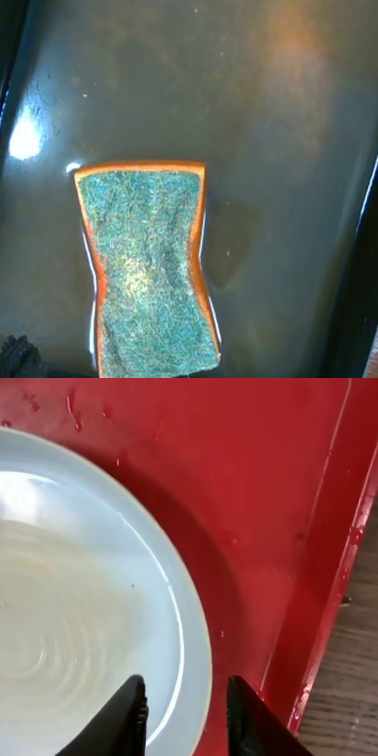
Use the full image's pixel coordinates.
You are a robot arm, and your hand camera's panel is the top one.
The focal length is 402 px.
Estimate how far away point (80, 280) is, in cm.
18.7
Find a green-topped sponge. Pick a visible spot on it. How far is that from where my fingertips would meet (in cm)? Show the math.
Where the fingertips would meet: pixel (235, 363), depth ≈ 9.5 cm
Green-topped sponge: pixel (148, 271), depth ≈ 17.0 cm
Forward = object depth - fingertip depth = 17.0 - 9.5 = 7.5 cm
Right of the fingertips ≈ -3.8 cm
Down from the fingertips ≈ -1.3 cm
Distance = sqrt(forward^2 + right^2 + down^2) = sqrt(7.5^2 + (-3.8)^2 + (-1.3)^2) = 8.5 cm
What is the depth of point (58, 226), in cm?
18.2
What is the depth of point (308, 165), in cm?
20.3
